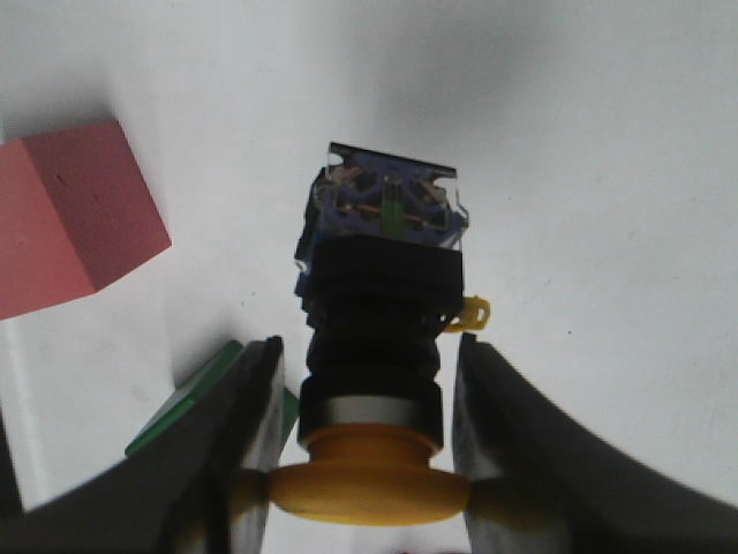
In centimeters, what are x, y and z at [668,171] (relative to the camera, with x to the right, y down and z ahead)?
(11.5, -3.1, 21.9)

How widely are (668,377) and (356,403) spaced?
20.1 centimetres

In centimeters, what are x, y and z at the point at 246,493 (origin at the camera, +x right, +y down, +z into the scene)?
(-2.0, 3.9, 9.1)

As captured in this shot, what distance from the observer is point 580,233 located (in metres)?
0.23

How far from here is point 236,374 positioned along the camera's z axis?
0.340 feet

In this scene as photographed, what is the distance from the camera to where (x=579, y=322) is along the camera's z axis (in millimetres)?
247

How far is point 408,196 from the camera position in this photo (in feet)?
0.42

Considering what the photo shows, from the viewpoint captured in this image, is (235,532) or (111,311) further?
(111,311)

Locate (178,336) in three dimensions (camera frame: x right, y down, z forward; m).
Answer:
(-0.098, 0.043, 0.289)

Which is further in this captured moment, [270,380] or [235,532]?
[270,380]

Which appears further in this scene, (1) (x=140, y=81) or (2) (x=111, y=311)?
(2) (x=111, y=311)

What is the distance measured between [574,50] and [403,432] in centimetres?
17.0

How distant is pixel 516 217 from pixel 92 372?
0.24 meters

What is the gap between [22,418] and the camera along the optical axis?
328mm

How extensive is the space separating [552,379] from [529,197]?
0.09 metres

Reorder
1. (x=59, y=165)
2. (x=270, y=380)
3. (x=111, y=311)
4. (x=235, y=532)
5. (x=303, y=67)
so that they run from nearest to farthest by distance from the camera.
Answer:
1. (x=235, y=532)
2. (x=270, y=380)
3. (x=59, y=165)
4. (x=303, y=67)
5. (x=111, y=311)

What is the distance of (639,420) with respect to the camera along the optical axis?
25.8cm

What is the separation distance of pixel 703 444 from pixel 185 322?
0.820ft

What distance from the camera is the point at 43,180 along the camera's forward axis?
7.88 inches

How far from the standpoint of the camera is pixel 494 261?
0.804 feet

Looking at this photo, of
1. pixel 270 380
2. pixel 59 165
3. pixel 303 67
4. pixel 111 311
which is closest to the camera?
pixel 270 380

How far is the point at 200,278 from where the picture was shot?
0.28 meters
